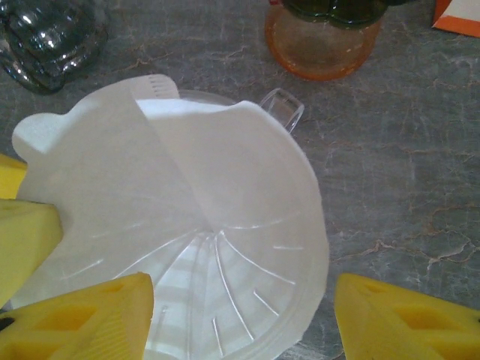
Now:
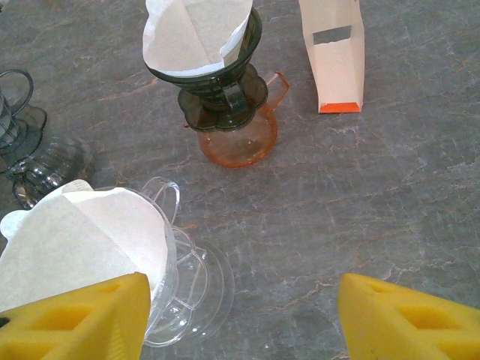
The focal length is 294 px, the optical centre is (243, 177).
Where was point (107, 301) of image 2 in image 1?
on the gripper
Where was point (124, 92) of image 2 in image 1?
out of view
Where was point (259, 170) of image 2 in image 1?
[336, 90]
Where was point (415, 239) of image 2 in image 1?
out of view
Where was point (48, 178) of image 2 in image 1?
[42, 34]
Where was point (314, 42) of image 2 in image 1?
out of view
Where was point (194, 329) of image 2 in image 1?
hidden
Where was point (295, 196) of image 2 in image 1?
[374, 134]
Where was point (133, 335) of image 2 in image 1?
on the gripper
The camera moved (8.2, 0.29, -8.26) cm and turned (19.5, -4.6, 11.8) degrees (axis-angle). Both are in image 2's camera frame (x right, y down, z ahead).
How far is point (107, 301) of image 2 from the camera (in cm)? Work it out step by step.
In image 1: it moves with the camera, so can't triangulate
Estimated depth ≈ 7.1 cm
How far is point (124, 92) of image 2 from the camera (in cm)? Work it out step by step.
In image 1: out of view, so can't triangulate
Estimated depth ≈ 47.7 cm
